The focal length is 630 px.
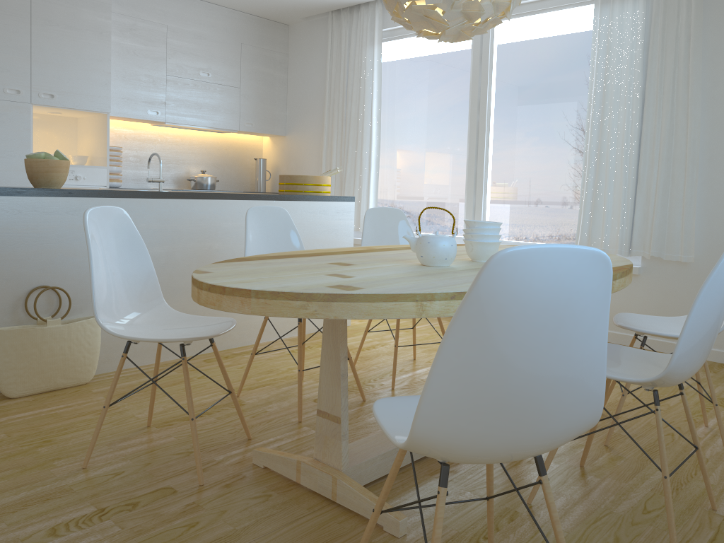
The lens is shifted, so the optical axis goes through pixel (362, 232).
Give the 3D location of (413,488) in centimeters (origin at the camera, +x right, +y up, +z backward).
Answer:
(17, -86, -209)

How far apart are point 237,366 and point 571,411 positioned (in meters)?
2.50

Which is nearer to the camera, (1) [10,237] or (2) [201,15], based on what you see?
(1) [10,237]

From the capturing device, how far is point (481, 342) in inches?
44.5

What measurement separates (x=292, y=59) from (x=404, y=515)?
540cm

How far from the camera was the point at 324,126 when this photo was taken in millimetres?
6114

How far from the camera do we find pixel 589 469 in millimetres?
2286

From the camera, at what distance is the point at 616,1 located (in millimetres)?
4184

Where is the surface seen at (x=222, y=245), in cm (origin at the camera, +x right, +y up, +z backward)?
(-83, -8, -374)

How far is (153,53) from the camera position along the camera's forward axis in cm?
546

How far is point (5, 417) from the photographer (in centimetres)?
260

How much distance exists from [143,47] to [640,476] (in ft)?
16.2

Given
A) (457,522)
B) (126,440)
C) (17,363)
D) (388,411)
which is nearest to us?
(388,411)

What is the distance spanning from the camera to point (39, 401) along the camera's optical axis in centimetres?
280

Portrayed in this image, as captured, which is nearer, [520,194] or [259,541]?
[259,541]

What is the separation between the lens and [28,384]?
112 inches

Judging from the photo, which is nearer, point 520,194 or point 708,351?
point 708,351

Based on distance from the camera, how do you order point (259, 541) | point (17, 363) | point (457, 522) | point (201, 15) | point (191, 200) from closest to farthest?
point (259, 541) → point (457, 522) → point (17, 363) → point (191, 200) → point (201, 15)

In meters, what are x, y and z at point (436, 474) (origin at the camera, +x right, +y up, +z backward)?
(0.26, -0.85, -2.20)

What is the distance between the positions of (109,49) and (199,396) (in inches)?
128

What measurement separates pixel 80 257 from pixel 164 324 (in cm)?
101

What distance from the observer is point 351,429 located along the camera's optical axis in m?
2.59

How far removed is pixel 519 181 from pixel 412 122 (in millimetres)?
1195
